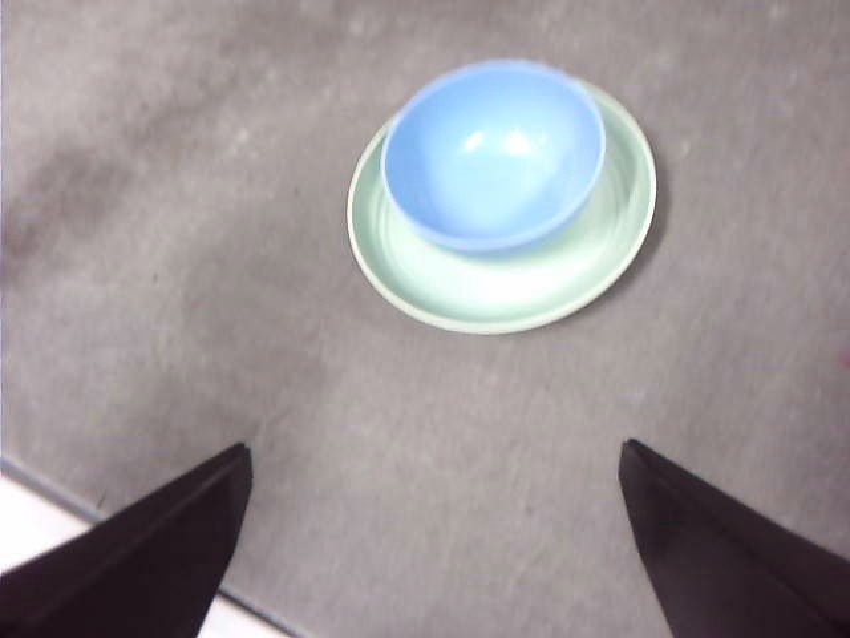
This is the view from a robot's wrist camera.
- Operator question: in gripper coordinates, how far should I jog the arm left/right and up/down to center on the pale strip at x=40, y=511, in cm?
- You'd move 25.5cm left and 18.4cm down.
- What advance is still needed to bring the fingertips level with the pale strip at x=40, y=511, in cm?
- Close to 21.2cm.
